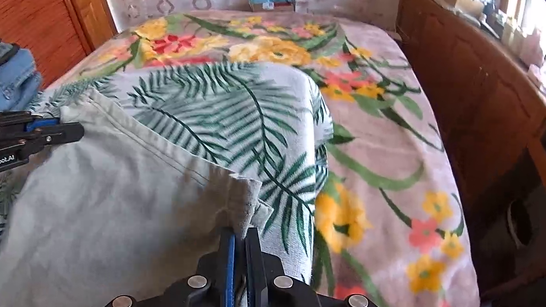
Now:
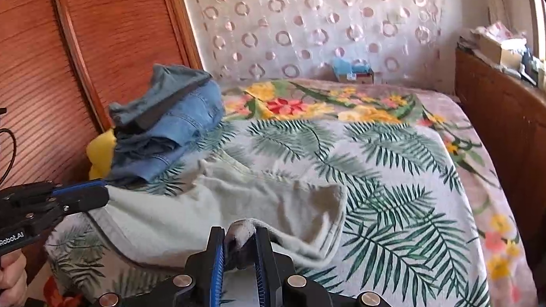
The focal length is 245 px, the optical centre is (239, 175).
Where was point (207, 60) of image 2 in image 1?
[113, 1]
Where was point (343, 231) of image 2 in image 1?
hidden
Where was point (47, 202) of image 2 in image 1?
moved
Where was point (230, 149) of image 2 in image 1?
hidden
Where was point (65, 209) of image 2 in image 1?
moved
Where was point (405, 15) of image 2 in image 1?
out of view
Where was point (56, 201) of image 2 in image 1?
moved
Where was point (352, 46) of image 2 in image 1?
out of view
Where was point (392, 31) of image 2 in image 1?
out of view
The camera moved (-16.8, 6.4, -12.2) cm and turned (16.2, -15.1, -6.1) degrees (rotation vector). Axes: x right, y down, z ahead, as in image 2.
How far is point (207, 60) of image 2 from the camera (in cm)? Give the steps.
Same point in image 1: (113, 1)
Lens distortion: too large to triangulate
Depth ~ 220.1 cm
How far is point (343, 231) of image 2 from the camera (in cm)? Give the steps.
Same point in image 1: hidden, so can't triangulate
Depth ~ 25.5 cm
